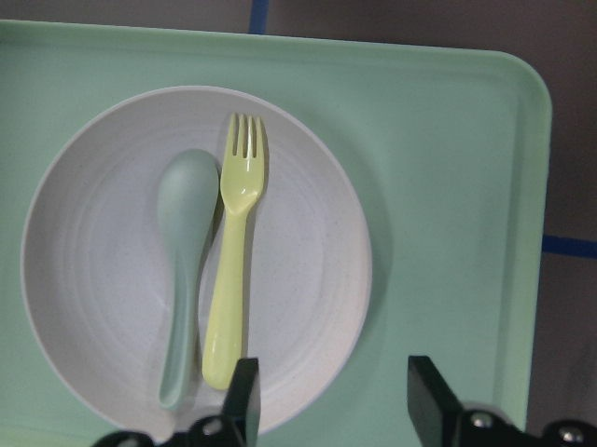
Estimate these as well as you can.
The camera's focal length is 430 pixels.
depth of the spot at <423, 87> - 25.5 cm
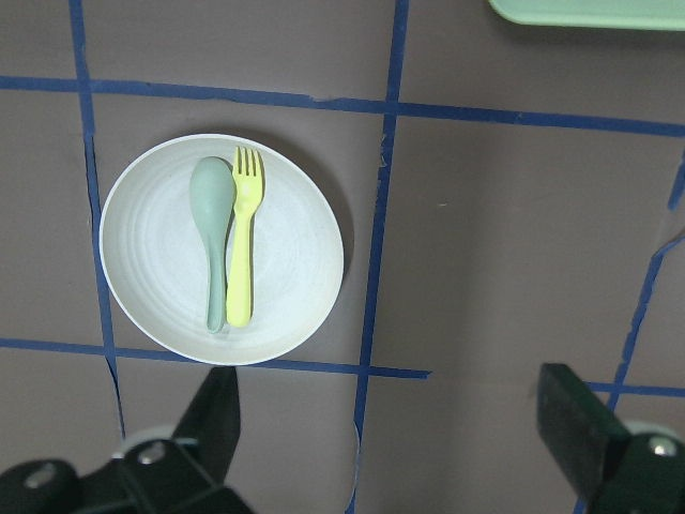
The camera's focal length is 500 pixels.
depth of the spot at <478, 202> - 41.6 cm
